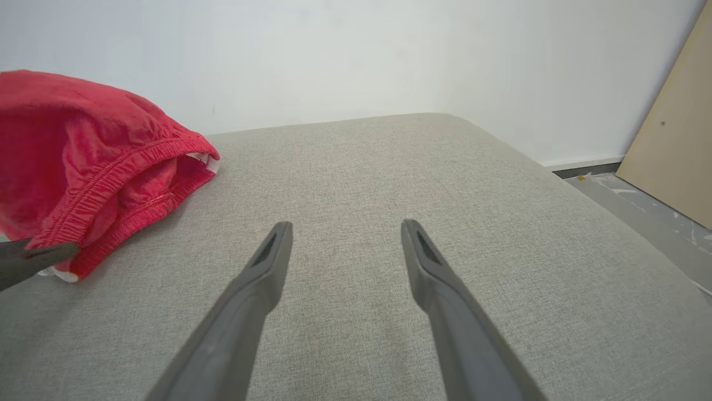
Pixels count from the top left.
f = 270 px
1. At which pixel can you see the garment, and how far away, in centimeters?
83,161, 19.2 cm
